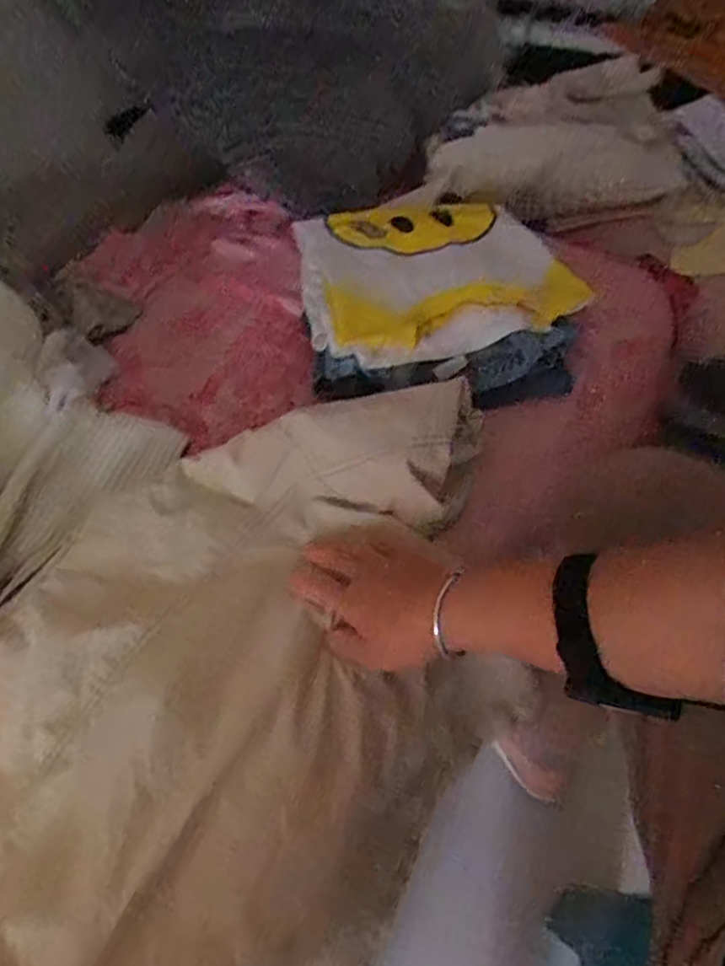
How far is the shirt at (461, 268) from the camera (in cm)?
70.0
